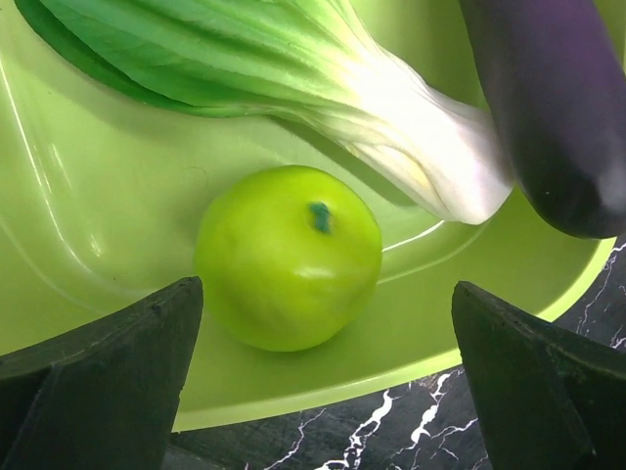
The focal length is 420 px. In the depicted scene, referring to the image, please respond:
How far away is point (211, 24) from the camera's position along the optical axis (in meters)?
0.142

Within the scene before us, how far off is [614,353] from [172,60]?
0.510 ft

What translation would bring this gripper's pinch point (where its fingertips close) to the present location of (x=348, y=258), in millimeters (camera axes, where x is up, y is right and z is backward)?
(10, 10, -16)

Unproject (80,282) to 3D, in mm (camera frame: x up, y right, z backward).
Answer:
(-23, -113, -209)

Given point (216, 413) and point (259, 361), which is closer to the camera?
point (216, 413)

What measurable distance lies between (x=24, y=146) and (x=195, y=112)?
87 millimetres

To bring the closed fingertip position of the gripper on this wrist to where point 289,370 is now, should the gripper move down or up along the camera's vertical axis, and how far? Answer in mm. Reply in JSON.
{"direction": "down", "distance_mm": 37}

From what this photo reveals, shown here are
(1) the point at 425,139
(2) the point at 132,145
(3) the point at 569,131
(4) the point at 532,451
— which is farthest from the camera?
(2) the point at 132,145

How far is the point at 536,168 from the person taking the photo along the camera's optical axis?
0.154 metres

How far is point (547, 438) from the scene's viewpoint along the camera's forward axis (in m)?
0.082

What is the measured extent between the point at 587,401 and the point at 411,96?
0.432ft

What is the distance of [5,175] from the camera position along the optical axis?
18.6cm

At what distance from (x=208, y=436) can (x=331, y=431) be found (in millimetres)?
74

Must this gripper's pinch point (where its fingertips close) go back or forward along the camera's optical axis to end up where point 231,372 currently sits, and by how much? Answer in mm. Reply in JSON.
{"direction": "forward", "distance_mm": 27}

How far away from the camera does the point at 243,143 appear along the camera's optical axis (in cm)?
21.4

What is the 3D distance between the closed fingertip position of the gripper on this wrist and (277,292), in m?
0.020

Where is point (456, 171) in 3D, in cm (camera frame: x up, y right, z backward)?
(2.7, 6.1, -17.8)

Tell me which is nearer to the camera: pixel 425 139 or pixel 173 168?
pixel 425 139

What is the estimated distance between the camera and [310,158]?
0.726 ft

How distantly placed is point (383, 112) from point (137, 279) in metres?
0.146

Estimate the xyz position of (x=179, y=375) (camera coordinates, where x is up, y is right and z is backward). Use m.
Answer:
(-0.043, -0.041, -0.131)

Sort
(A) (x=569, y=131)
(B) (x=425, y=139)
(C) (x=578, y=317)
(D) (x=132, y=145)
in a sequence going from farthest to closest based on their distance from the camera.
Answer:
1. (C) (x=578, y=317)
2. (D) (x=132, y=145)
3. (B) (x=425, y=139)
4. (A) (x=569, y=131)

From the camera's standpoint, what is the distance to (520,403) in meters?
0.094

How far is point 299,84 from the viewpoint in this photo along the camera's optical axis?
6.16 inches

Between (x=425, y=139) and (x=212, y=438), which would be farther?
(x=212, y=438)

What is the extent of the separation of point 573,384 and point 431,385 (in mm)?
209

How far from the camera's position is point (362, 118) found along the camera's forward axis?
170 mm
